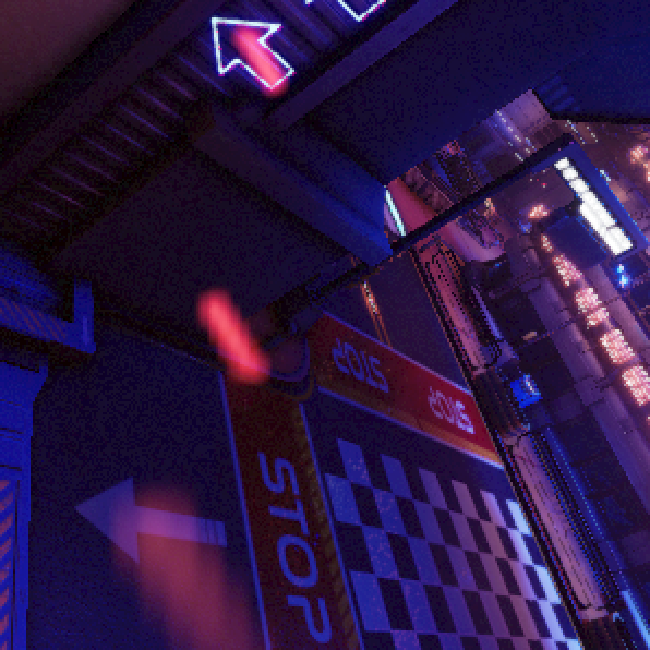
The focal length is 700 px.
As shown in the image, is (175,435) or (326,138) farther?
(175,435)

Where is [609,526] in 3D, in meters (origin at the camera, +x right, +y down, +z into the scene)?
(9.59, 6.47, 27.30)

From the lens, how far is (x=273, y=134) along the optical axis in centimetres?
931

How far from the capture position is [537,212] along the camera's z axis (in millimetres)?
31271

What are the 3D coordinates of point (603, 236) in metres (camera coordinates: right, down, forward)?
(6.37, -2.22, 16.91)

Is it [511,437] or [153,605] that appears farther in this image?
[511,437]

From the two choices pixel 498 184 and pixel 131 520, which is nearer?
pixel 131 520

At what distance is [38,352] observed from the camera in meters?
9.67

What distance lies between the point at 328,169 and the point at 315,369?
7381 millimetres

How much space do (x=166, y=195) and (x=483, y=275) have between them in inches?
988

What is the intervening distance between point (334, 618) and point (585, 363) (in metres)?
18.5

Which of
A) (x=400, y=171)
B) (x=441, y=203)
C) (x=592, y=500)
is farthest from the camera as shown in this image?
(x=441, y=203)

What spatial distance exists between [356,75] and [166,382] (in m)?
6.16

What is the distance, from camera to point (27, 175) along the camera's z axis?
8804 millimetres

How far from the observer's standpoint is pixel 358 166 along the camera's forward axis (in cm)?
1079

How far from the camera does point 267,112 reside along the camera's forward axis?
9.05 meters

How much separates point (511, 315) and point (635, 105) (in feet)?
58.1

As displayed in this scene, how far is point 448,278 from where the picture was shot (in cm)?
3119

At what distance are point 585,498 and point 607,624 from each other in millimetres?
5776

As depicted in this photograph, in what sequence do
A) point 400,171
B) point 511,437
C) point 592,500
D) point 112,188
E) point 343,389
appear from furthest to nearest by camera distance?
point 592,500 → point 511,437 → point 343,389 → point 400,171 → point 112,188

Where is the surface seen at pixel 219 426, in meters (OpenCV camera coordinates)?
(-1.91, 1.65, 12.77)

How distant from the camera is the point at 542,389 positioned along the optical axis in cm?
2994

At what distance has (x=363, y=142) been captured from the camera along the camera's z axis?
10.4 metres
